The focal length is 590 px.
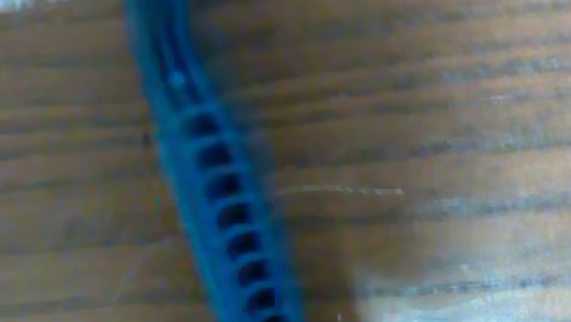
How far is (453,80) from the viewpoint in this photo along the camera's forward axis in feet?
0.29

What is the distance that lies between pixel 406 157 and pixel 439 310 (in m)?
0.03

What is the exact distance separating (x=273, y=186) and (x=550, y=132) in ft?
0.14

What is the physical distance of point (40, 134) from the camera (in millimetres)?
91

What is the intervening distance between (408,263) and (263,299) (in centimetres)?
2.4

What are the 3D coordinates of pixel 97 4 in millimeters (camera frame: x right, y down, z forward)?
(-28, -23, 88)

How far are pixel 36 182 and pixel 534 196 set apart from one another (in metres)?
0.08

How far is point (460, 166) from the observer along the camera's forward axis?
9.1 cm

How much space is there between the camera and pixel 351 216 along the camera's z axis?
0.304ft

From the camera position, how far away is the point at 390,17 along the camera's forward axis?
8.8 cm

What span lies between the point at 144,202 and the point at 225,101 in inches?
0.81

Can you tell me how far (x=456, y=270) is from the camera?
0.09 m

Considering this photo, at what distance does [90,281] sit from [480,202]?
64 mm

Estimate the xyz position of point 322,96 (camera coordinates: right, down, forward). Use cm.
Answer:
(0.6, -1.0, 9.0)

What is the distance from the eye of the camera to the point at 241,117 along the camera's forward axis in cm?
9.0

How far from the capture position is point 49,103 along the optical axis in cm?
9.0

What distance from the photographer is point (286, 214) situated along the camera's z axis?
9.3 cm

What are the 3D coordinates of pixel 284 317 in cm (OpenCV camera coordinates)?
(0.0, 2.4, 9.0)
